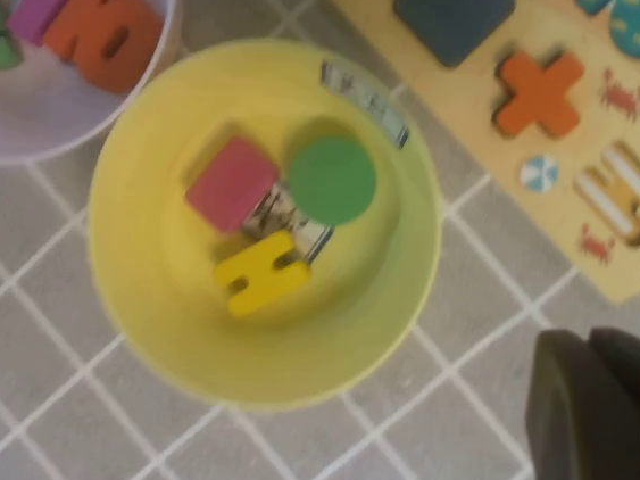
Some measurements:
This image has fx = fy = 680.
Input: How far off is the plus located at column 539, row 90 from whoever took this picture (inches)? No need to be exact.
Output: around 10 inches
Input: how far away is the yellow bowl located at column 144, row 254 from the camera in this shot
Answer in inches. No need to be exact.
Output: around 10 inches
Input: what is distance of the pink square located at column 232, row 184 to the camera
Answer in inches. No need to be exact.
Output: around 10 inches
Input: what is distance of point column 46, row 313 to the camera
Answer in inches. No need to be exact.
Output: around 11 inches
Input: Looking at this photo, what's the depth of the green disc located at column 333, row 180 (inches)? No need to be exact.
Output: around 10 inches
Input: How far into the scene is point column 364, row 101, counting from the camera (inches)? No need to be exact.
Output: around 9 inches
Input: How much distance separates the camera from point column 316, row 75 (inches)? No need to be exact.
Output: around 10 inches
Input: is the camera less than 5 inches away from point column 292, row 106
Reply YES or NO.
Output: NO
